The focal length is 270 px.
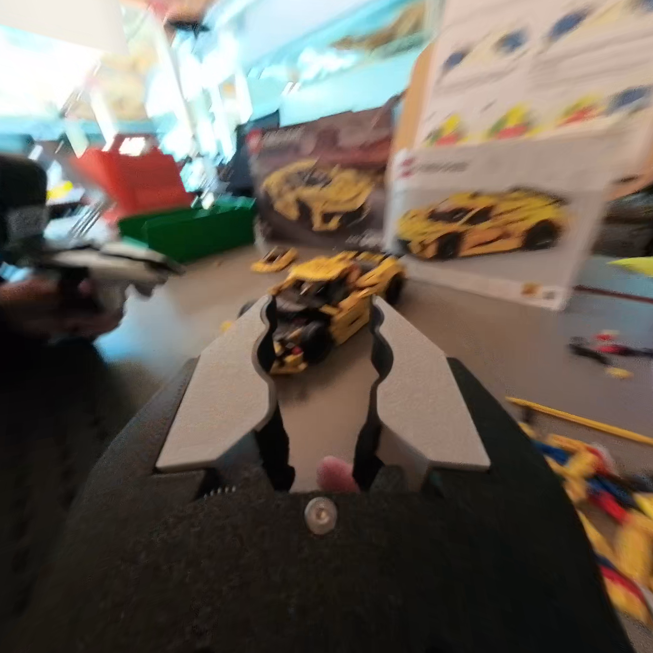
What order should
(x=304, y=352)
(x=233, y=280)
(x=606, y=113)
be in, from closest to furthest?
(x=304, y=352) → (x=606, y=113) → (x=233, y=280)

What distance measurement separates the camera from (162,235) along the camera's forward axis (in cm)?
59.3

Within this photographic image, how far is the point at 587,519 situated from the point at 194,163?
4979 millimetres

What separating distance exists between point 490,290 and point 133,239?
0.836 metres

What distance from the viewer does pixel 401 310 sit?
37.7cm

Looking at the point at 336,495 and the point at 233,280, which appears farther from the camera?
the point at 233,280

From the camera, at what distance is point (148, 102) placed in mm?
4930

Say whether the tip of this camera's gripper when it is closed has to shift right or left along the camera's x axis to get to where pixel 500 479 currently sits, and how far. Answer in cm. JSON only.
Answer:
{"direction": "right", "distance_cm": 3.8}

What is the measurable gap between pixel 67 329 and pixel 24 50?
666.6 centimetres

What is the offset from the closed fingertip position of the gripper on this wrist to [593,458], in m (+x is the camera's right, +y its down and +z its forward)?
(0.171, 0.099, 0.022)

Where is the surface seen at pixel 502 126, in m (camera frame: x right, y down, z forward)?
(0.244, -0.278, 0.380)

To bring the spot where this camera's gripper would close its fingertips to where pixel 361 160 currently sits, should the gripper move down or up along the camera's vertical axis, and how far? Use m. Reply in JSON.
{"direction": "up", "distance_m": 0.312}

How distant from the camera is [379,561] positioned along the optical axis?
44mm

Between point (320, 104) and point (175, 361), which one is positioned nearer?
point (175, 361)

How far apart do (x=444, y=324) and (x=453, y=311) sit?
0.122 feet

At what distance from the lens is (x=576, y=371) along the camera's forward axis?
9.98 inches

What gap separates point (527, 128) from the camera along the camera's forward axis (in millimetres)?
362

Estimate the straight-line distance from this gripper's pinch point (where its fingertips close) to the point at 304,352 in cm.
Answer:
13.3

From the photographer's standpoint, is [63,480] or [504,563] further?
[63,480]

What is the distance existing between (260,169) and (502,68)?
1.671 feet

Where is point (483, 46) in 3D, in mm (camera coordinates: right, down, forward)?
(223, -397, 389)

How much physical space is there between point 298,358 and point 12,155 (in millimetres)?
325

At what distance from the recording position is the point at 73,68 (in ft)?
14.011

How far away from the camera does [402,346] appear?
0.319 feet

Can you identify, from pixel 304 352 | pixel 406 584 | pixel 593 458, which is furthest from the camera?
pixel 304 352

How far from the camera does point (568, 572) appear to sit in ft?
0.151

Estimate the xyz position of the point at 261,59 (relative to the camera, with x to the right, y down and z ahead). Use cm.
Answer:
(-106.5, -437.2, 447.8)
